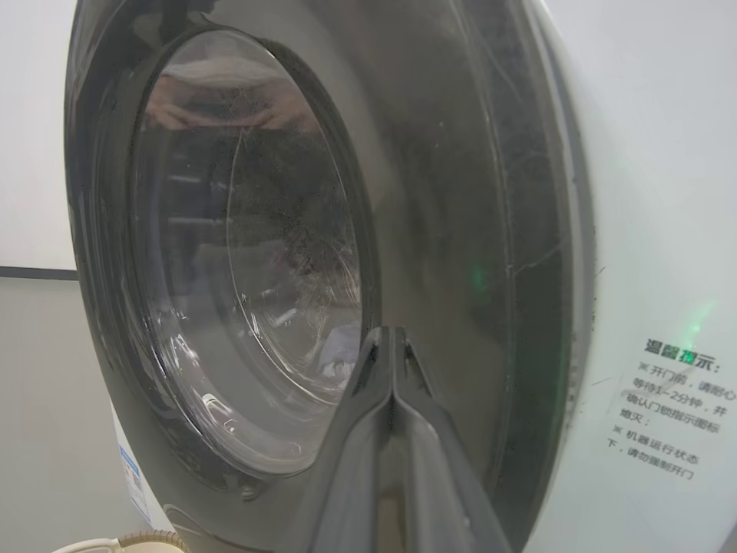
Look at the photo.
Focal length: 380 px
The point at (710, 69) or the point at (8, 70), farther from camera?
the point at (8, 70)
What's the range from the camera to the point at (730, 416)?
0.097m
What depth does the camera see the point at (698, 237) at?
0.095m
